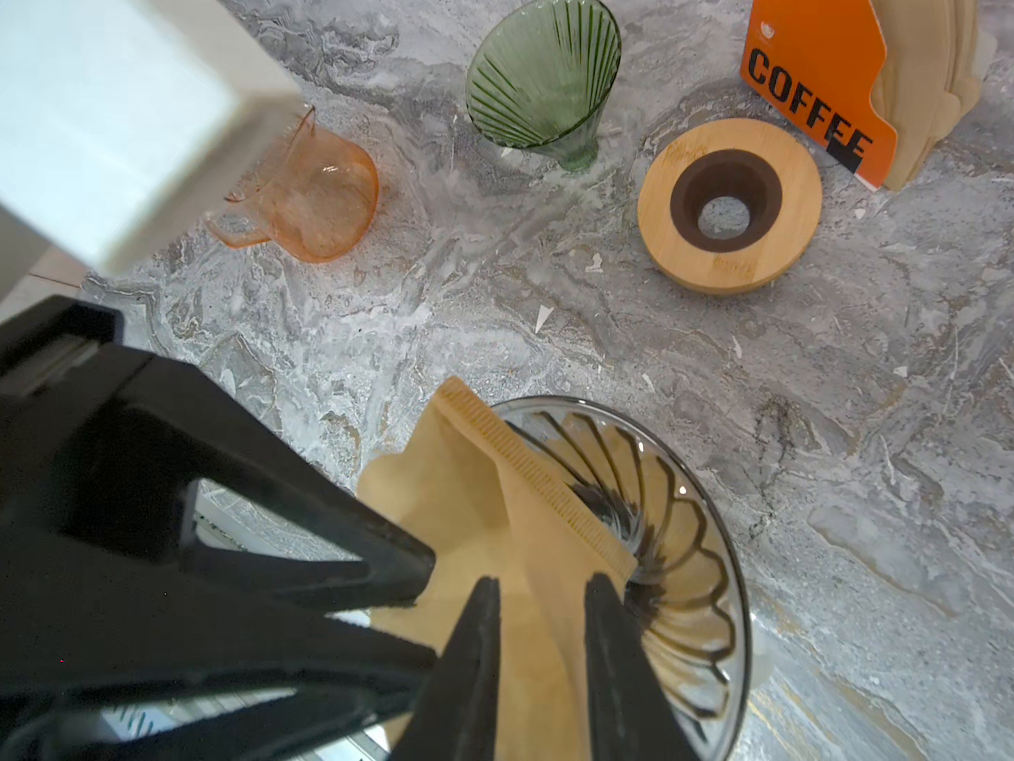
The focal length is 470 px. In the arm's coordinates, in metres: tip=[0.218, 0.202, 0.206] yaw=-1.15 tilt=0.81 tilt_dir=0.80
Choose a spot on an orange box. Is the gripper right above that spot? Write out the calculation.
Orange box: pixel (812, 62)
Going straight down, the gripper lands at: (536, 601)
Error right in the image ≈ 0.103 m
Error up in the image ≈ 0.219 m
Image right, in the arm's axes = (cos(yaw), sin(yaw)) = (cos(-1.15), sin(-1.15)) = (0.408, -0.913)
Image up, in the arm's axes = (-sin(yaw), cos(yaw)) = (0.913, 0.408)
Move = error right × image right + error up × image up = 0.103 × (0.408, -0.913) + 0.219 × (0.913, 0.408) = (0.242, -0.005) m
New position = tip + move = (0.218, 0.202) + (0.242, -0.005) = (0.460, 0.197) m
Distance to move = √(0.242² + (-0.005)²) = 0.242 m
Lined up (within 0.02 m)? 0.242 ≥ 0.02, so no
